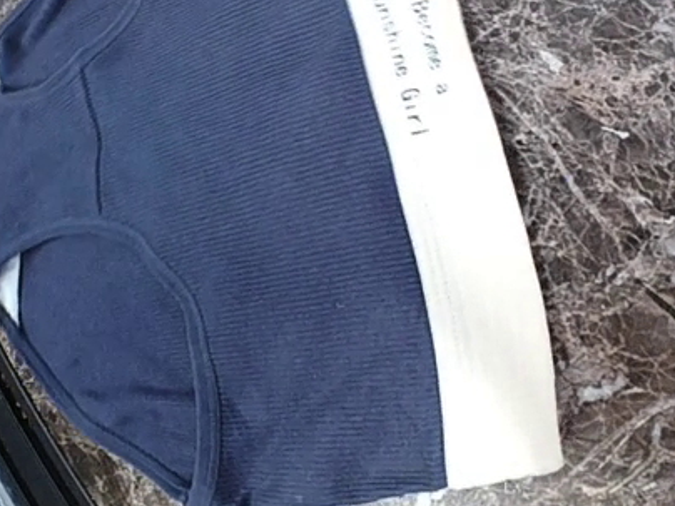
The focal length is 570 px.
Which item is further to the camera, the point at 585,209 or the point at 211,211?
the point at 211,211

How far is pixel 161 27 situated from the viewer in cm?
21.0

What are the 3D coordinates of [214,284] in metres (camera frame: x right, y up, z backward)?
(-0.044, -0.011, -0.200)

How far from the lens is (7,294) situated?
0.25 meters

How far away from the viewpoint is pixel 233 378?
0.20 metres

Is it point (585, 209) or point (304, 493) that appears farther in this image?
point (304, 493)

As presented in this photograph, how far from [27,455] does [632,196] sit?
28.6 centimetres

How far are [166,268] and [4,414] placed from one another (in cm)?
14.1

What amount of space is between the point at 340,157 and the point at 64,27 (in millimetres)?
160

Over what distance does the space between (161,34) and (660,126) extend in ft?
0.60

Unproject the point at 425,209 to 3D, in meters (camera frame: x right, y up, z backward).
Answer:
(0.026, 0.013, -0.171)

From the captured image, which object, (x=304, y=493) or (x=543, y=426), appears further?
(x=304, y=493)

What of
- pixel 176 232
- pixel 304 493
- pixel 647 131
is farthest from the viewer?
pixel 176 232

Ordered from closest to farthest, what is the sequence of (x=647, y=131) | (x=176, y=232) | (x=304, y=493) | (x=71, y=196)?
(x=647, y=131) → (x=304, y=493) → (x=176, y=232) → (x=71, y=196)

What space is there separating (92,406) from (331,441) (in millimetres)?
111

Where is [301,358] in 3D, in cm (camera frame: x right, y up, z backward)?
(-1.2, -3.5, -18.6)

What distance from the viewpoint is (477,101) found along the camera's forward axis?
6.55 inches

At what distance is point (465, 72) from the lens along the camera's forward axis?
168 millimetres

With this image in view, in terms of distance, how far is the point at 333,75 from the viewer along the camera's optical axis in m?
0.18

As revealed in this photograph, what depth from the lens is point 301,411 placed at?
0.18 meters

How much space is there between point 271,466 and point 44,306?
132 mm

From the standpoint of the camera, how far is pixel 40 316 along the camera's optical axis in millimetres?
238

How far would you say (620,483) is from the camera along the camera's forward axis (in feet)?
0.50
